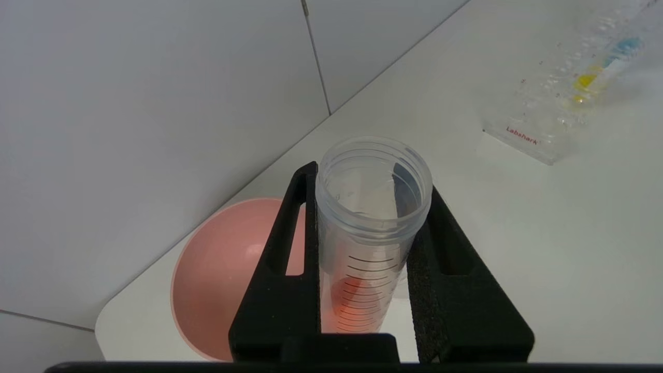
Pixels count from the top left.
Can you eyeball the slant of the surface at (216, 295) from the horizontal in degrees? 54
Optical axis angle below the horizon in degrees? 57
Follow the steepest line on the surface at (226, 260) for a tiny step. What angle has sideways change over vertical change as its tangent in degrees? 34
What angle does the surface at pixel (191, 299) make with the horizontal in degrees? 73
